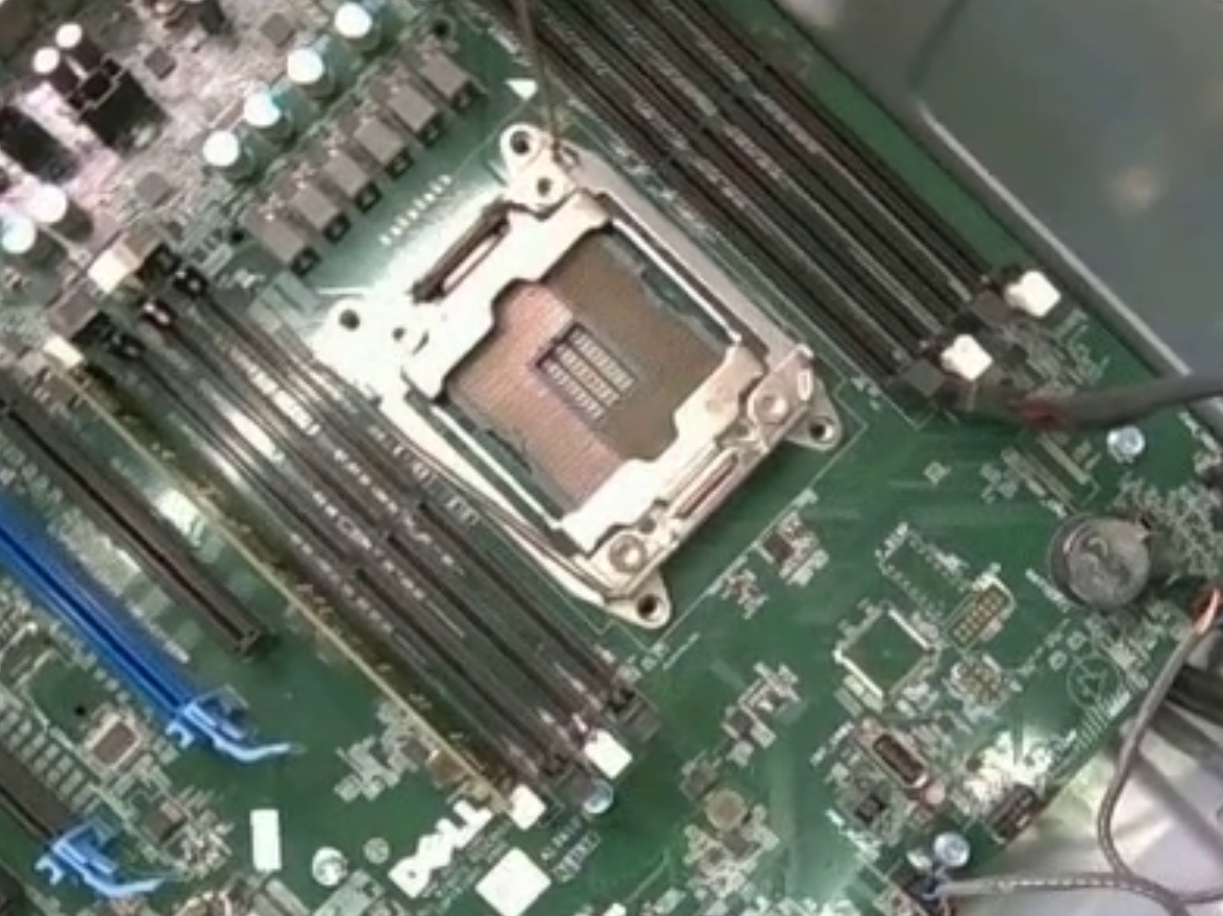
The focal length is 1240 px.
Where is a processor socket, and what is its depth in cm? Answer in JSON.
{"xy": [573, 364], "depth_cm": 28.0}
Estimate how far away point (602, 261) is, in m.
0.279
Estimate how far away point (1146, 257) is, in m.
0.253
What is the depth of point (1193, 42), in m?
0.195
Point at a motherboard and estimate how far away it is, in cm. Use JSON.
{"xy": [380, 504], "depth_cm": 27.9}
